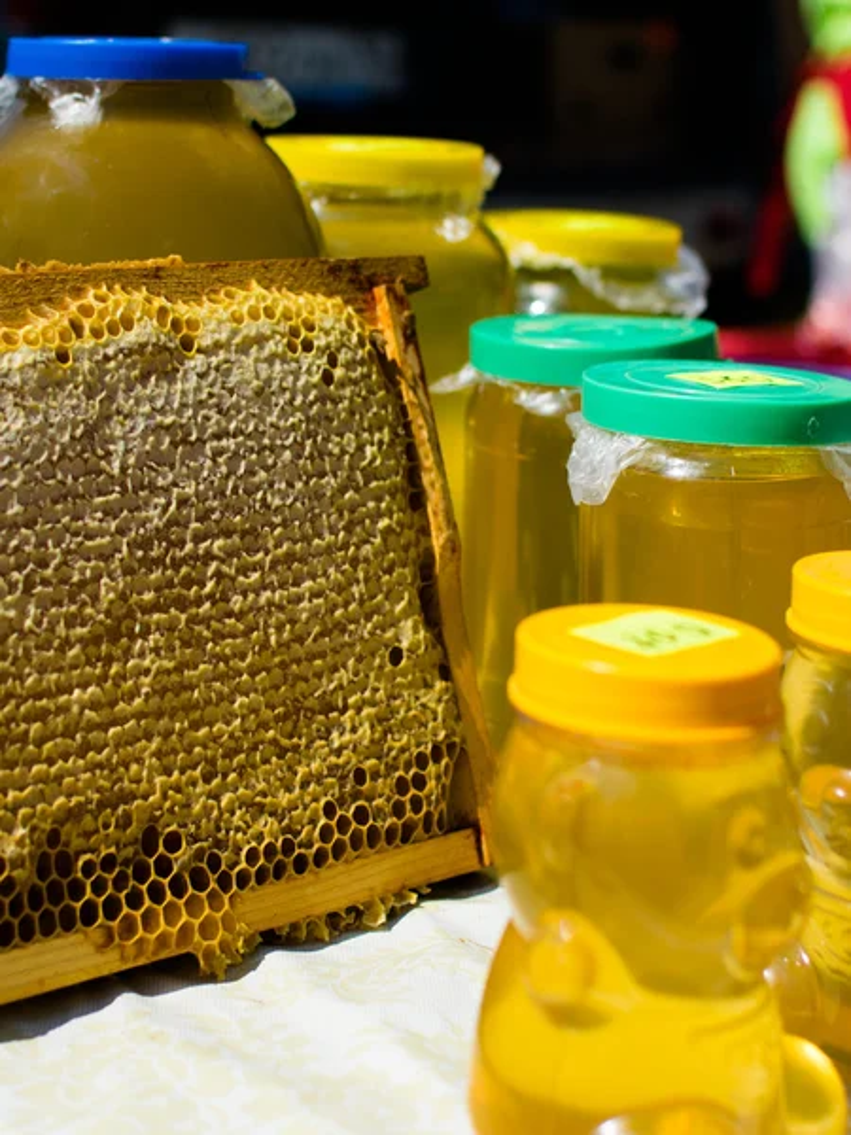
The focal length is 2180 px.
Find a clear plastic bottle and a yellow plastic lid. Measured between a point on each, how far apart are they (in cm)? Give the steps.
Clear plastic bottle: pixel (645, 886), depth ≈ 51.9 cm
Yellow plastic lid: pixel (645, 674), depth ≈ 51.3 cm
Gap across the image ≈ 5.1 cm
Depth gap = 51.9 - 51.3 = 0.6 cm
Distance = sqrt(gap across the image^2 + depth gap^2) = sqrt(5.1^2 + 0.6^2) = 5.1 cm
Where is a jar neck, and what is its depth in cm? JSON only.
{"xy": [655, 748], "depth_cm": 51.4}
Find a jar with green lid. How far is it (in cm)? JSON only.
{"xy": [536, 468], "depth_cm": 74.6}
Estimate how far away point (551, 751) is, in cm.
52.9
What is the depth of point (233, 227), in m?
0.70
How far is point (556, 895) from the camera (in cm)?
52.9
